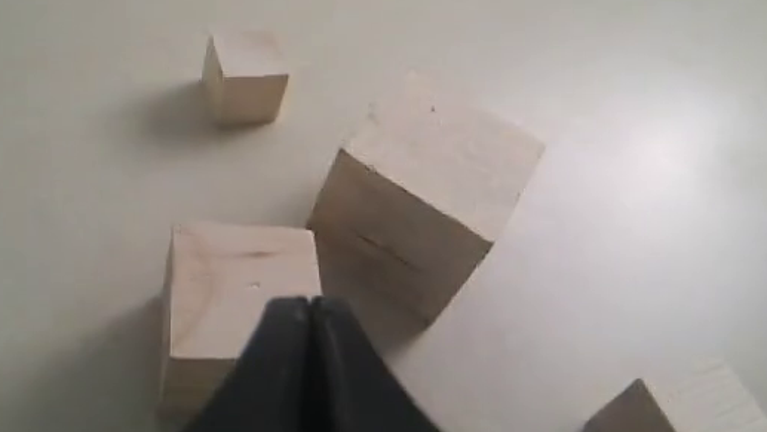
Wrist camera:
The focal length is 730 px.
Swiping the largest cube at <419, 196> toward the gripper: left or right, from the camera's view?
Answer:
Left.
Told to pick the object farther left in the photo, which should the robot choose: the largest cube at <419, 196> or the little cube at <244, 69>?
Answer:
The little cube.
